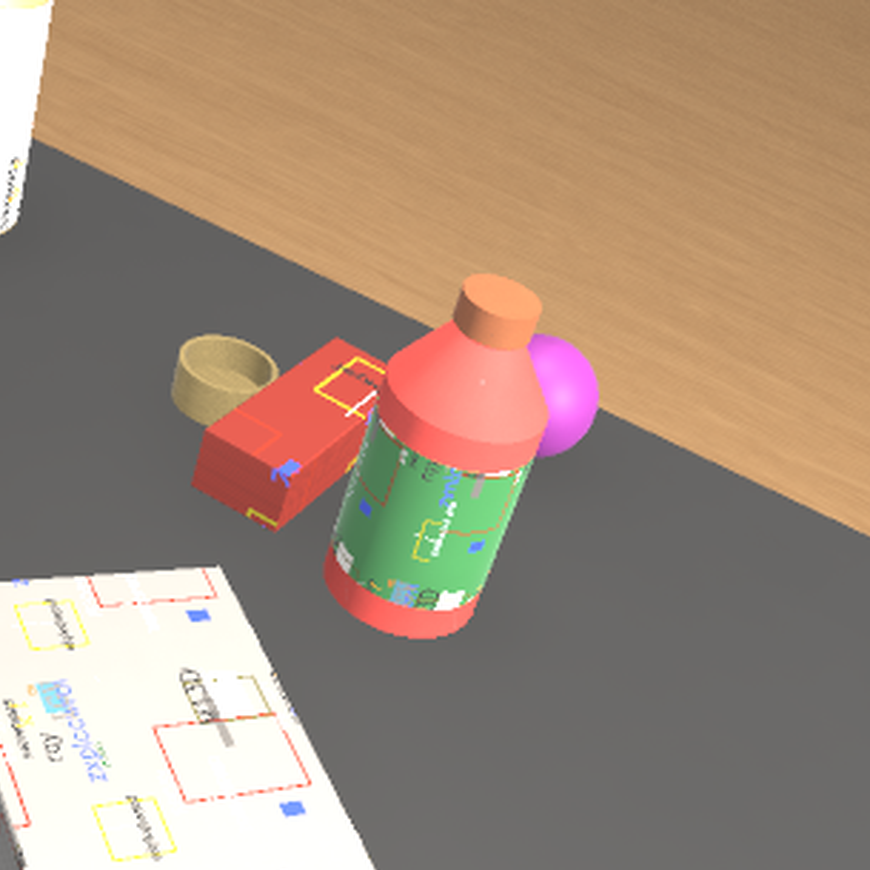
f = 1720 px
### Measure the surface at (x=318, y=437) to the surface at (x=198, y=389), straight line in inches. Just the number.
2.5

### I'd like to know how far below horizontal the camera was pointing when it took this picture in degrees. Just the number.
32

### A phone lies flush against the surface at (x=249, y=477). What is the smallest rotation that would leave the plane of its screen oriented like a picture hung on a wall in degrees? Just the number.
0

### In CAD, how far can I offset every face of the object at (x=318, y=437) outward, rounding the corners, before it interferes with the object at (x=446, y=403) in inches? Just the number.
0.9

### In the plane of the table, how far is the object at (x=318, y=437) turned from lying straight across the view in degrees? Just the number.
63

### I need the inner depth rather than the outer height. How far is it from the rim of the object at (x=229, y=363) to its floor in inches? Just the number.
0.6

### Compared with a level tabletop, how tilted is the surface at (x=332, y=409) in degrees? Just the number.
0

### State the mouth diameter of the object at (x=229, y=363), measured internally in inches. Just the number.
1.5

